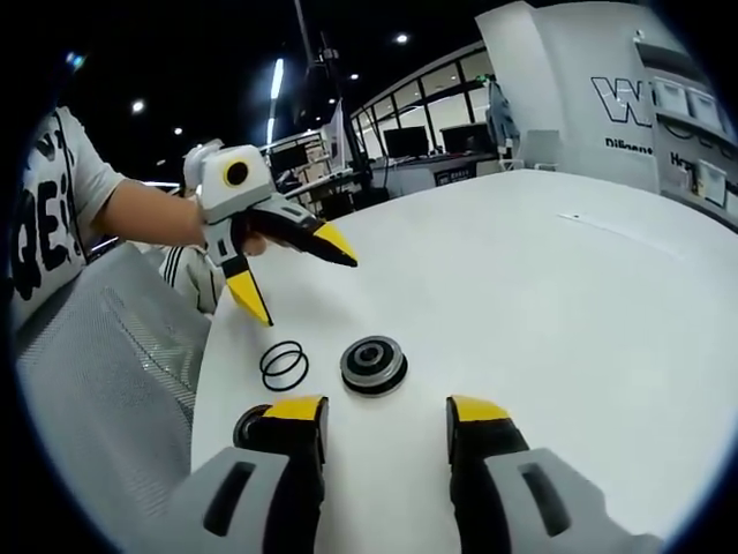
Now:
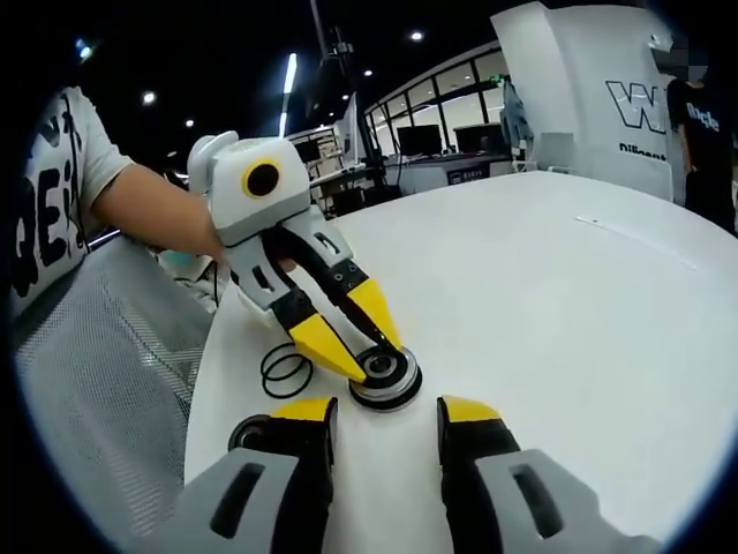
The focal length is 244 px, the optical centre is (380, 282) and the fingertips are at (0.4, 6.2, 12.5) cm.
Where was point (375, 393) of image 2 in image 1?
[364, 379]
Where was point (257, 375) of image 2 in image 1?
[257, 372]
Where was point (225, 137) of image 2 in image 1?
[212, 145]
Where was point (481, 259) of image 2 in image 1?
[467, 258]
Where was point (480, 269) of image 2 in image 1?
[466, 267]
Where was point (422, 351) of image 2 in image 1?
[410, 344]
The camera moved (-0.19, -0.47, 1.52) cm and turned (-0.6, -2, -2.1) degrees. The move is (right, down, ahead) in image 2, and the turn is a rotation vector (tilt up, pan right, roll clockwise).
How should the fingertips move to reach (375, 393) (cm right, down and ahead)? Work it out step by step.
Match in image 1: (364, 379)
Lens distortion: too large to triangulate
Depth ≈ 12.3 cm
Right of the camera ≈ -0.3 cm
Down from the camera ≈ 6.1 cm
Offset = (right, down, depth) − fingertips = (-0.3, 6.1, 12.3) − (0.4, 6.2, 12.5) = (-0.7, -0.1, -0.2) cm
Between the fingers? yes
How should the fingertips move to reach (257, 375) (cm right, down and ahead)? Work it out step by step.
Match in image 1: (257, 372)
Lens distortion: too large to triangulate
Depth ≈ 17.4 cm
Right of the camera ≈ -10.2 cm
Down from the camera ≈ 7.8 cm
Offset = (right, down, depth) − fingertips = (-10.2, 7.8, 17.4) − (0.4, 6.2, 12.5) = (-10.6, 1.6, 4.9) cm
Between the fingers? no
